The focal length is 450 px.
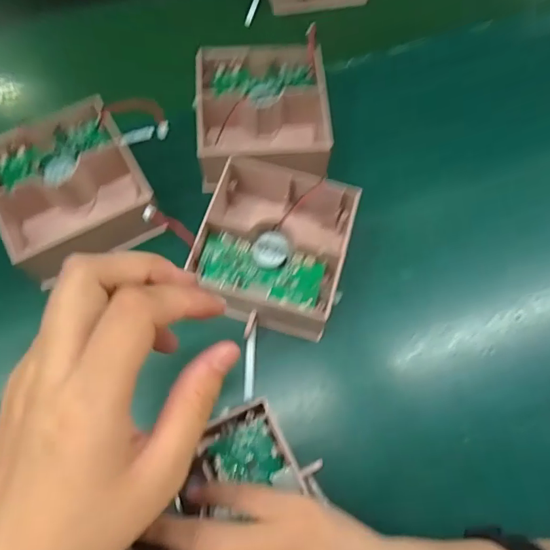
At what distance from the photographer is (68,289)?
160 mm

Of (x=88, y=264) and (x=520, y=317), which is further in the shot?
(x=520, y=317)

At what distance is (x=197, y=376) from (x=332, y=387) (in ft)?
1.75

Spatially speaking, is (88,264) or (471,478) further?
(471,478)

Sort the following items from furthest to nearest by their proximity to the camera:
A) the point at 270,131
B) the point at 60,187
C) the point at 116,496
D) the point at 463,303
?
1. the point at 463,303
2. the point at 270,131
3. the point at 60,187
4. the point at 116,496

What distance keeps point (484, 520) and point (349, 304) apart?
0.32 meters

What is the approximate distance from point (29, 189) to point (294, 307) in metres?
0.20

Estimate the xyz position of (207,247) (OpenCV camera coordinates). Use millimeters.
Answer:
(-48, -19, 320)

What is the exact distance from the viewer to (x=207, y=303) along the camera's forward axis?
0.17m

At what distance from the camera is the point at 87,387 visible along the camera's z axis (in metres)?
0.15

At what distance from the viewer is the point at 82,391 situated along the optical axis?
146mm

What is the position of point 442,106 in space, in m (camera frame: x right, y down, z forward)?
(0.228, -0.230, 0.618)

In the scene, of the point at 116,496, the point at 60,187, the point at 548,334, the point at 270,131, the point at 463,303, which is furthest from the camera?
the point at 463,303

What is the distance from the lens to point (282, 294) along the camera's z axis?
12.06 inches

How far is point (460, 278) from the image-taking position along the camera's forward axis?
0.64 metres

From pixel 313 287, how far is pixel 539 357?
39.9 centimetres

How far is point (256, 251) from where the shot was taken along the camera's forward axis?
0.32m

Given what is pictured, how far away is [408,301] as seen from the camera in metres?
0.67

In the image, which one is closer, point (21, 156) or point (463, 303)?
point (21, 156)

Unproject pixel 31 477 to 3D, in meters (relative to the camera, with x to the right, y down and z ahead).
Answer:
(-0.079, 0.066, 0.147)

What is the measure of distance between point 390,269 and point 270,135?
375mm

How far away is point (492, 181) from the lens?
0.59 metres
